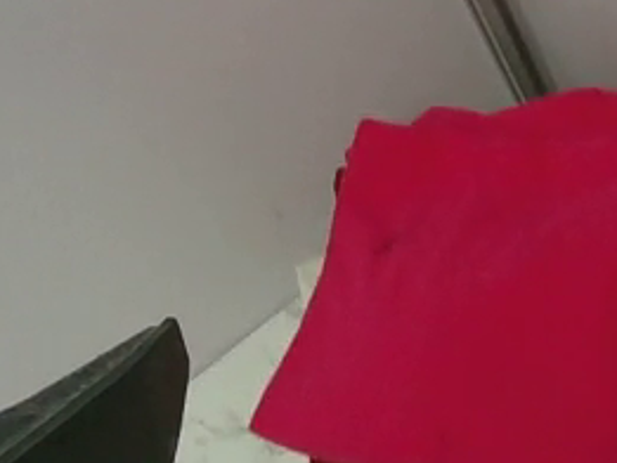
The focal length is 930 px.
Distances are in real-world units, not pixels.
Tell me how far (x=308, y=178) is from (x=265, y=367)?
0.494ft

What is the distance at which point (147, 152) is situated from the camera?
647 mm

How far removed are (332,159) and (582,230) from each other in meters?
0.299

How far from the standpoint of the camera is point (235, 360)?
75.2cm

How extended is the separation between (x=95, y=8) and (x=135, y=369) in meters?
0.489

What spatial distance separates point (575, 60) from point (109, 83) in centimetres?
30.8

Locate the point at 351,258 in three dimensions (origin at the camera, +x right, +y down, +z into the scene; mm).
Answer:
(26, 16, 540)

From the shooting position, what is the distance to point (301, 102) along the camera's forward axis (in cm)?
66.9

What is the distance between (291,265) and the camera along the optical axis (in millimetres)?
746

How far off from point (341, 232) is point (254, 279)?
0.648 ft

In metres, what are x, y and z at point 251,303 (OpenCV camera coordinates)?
(-0.042, 0.057, 0.749)

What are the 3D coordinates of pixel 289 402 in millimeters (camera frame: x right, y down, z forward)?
(-9, 94, 518)

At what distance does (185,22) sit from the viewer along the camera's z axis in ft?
1.997

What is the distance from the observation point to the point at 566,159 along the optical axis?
0.480 m

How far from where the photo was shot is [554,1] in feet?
1.903

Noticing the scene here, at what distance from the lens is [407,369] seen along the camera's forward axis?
0.474 meters

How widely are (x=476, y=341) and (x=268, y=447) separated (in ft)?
0.888

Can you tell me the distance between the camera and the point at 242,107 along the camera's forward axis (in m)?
0.655
